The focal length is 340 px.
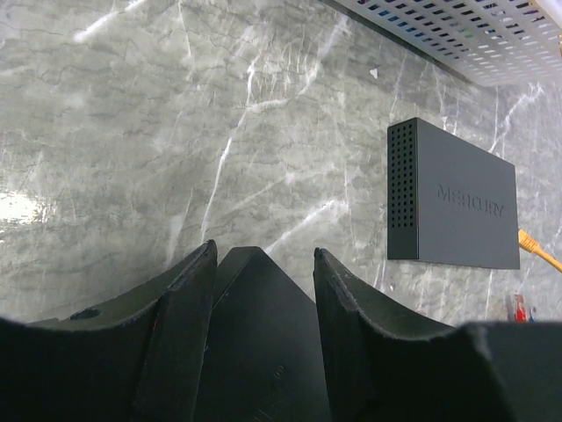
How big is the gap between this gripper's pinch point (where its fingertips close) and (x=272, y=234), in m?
0.041

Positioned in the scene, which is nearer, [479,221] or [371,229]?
[371,229]

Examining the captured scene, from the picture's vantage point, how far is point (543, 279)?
1.329ft

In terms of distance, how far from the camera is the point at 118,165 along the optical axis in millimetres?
147

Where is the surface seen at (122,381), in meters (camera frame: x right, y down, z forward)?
(-0.028, 0.030, 0.061)

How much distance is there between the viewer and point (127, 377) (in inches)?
2.46

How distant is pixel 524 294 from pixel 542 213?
0.392 ft

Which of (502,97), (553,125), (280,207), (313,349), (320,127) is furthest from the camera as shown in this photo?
(553,125)

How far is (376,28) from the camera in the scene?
10.40 inches

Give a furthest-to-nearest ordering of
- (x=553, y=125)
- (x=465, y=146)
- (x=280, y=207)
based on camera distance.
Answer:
(x=553, y=125)
(x=465, y=146)
(x=280, y=207)

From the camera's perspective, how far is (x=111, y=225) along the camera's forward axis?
0.143 m

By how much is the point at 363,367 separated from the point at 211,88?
0.155 meters

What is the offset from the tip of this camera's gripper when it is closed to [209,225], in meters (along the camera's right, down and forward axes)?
(-0.029, -0.012, 0.019)

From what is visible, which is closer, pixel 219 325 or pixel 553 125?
pixel 219 325

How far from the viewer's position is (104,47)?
5.86 inches

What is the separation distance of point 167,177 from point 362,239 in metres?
0.133

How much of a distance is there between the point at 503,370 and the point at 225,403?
0.127 m

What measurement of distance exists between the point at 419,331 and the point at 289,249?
0.132 m

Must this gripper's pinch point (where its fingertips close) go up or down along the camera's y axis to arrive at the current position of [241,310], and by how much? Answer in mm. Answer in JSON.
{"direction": "down", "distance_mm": 24}

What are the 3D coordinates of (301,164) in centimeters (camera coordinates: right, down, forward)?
(1.3, -2.9, 20.6)

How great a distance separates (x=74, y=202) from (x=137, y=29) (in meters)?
0.085

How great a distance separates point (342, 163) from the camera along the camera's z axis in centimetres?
22.7

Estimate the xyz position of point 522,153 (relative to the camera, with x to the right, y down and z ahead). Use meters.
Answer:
(0.290, -0.072, 0.406)

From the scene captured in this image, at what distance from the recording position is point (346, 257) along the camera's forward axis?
22.0cm

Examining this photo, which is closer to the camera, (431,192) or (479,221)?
(431,192)

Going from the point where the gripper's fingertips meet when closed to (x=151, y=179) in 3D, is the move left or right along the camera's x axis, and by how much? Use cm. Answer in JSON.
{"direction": "left", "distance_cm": 5.2}

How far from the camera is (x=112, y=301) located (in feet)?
0.285
